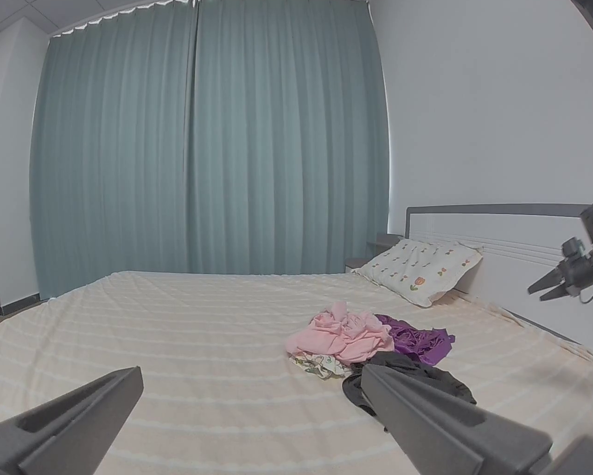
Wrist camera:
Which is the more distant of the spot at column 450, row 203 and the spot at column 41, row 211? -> the spot at column 41, row 211
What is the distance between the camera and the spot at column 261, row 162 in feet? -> 5.9 ft
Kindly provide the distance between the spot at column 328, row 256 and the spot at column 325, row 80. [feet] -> 4.7 ft
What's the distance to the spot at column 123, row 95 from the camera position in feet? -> 5.1 ft
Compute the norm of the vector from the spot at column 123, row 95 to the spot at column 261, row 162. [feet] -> 4.5 ft
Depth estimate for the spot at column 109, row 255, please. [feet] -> 5.5 ft
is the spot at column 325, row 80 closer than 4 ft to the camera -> no
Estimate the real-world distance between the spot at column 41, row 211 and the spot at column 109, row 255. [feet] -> 3.0 ft
